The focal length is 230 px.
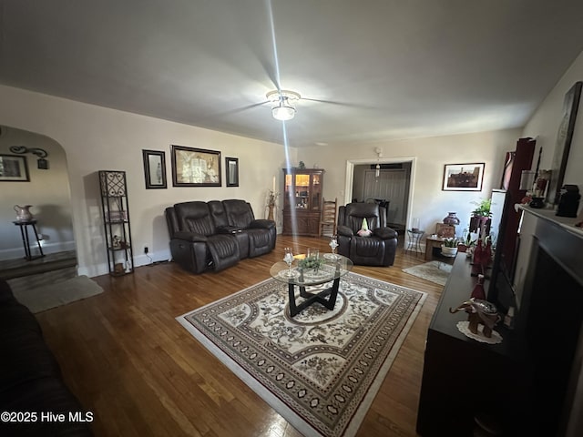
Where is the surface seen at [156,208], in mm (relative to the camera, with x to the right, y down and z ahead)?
(-2287, -177, 3842)

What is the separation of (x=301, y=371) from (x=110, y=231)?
127 inches

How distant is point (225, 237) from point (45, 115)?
8.53 ft

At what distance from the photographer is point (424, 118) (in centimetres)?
333

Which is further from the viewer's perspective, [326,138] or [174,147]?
[326,138]

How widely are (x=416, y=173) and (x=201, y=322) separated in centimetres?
469

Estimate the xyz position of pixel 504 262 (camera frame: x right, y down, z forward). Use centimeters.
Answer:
(243, 50, 259)

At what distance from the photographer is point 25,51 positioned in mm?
1771

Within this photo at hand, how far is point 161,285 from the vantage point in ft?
9.91

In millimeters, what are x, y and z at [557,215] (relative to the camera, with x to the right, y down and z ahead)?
(1420, -17, 1211)

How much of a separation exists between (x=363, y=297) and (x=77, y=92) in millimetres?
4103

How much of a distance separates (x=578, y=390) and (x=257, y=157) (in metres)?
5.42

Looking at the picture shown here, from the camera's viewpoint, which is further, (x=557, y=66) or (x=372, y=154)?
(x=372, y=154)

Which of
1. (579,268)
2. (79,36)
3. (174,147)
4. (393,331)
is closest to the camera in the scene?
(579,268)

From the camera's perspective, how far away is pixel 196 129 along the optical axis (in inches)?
166

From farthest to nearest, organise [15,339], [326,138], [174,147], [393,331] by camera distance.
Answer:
[326,138]
[174,147]
[393,331]
[15,339]

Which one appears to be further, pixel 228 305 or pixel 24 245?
pixel 24 245

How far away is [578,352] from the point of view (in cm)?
89

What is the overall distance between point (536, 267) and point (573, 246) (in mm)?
699

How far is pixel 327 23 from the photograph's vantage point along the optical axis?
1.39 m

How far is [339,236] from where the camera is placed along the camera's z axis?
397cm

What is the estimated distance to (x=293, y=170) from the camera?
5.91 m

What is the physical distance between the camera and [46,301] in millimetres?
2510
